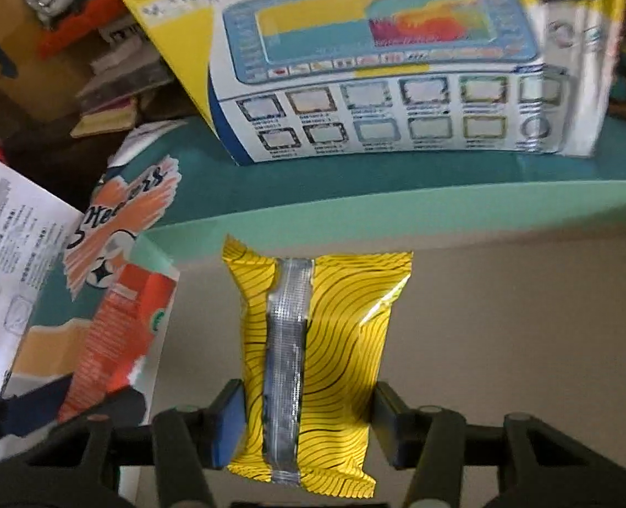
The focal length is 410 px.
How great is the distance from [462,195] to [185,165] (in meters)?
0.28

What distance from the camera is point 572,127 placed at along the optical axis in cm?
24.5

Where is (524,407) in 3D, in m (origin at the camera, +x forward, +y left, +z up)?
(0.188, -0.115, -0.080)

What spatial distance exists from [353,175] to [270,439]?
24.5 cm

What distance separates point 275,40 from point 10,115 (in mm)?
622

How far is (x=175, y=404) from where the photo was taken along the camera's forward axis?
248 millimetres

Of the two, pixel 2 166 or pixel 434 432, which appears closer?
pixel 434 432

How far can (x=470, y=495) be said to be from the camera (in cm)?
16.6

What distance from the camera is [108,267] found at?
1.125ft

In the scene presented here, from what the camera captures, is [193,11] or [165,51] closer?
[193,11]

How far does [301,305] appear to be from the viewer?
115 mm

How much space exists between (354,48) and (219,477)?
272 millimetres

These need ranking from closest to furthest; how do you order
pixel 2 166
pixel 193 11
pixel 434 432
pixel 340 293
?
1. pixel 434 432
2. pixel 340 293
3. pixel 193 11
4. pixel 2 166

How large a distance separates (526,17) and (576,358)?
0.20 meters

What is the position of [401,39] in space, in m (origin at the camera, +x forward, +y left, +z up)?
(0.225, -0.055, 0.134)

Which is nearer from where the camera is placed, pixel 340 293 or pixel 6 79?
pixel 340 293

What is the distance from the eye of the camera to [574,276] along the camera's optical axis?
0.710ft

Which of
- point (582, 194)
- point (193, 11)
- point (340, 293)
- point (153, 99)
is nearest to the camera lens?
point (340, 293)

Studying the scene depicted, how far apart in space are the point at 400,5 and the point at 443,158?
13.3cm

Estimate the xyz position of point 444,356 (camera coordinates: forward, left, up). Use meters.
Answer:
(0.218, -0.075, -0.057)

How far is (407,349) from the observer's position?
227 mm

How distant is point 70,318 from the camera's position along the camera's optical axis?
0.32 metres

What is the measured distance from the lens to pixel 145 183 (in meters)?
0.40
